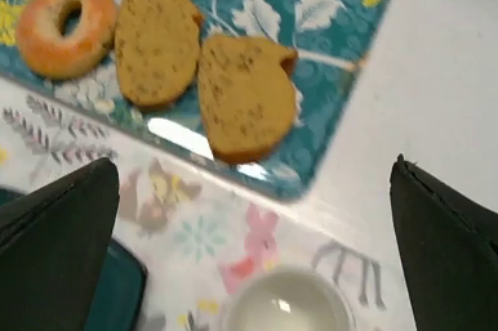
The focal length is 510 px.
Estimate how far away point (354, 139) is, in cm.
46.4
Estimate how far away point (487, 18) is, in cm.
51.8
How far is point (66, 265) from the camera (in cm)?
11.3
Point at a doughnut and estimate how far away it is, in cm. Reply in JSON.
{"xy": [56, 56], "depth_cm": 43.5}
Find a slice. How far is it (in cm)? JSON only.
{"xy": [244, 85], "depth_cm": 44.4}
